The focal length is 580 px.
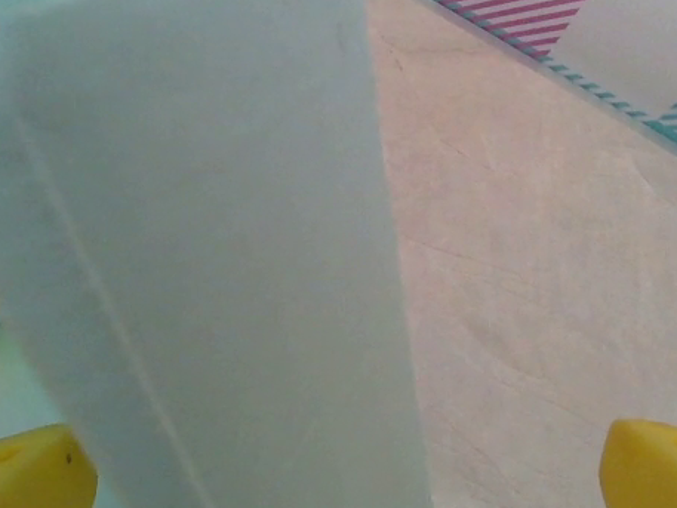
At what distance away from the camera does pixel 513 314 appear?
1.016 feet

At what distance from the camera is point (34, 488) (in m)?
0.080

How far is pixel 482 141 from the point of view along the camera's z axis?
13.84 inches

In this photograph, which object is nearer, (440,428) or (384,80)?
(440,428)

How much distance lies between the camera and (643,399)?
0.996 ft

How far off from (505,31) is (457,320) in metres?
0.223

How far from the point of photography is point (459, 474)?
27.3 cm

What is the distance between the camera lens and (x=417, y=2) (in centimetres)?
38.8

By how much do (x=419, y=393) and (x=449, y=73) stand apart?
20.4 cm

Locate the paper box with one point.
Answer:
(212,249)

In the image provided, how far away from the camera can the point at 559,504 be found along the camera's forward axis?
0.904ft

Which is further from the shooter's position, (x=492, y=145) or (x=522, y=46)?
(x=522, y=46)

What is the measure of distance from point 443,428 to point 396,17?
0.260m

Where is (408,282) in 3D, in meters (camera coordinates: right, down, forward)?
(0.037, 0.015, 0.307)

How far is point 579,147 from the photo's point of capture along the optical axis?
363 millimetres

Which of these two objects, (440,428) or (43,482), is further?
(440,428)

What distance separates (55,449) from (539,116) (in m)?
0.349

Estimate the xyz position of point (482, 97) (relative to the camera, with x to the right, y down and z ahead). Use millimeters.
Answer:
(91, -100, 365)
